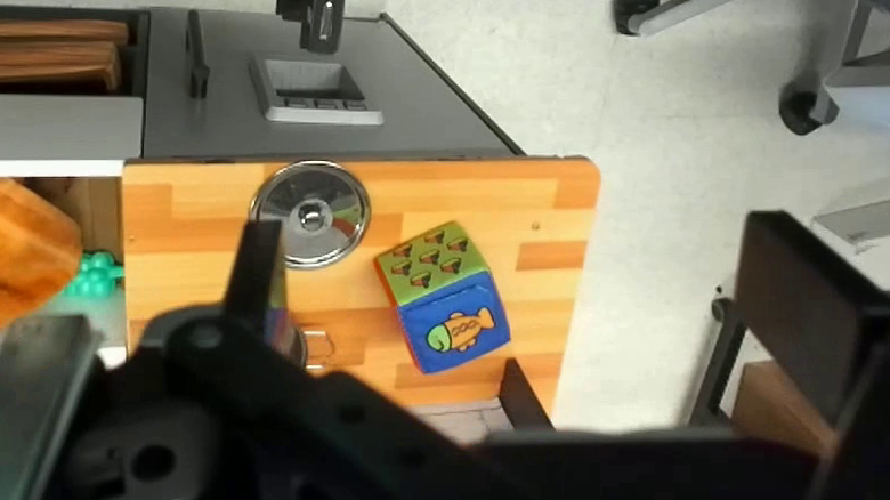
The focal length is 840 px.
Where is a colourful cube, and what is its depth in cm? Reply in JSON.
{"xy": [444, 300], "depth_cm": 62.8}
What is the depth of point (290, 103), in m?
0.790
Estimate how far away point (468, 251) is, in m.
0.658
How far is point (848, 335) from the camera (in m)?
0.122
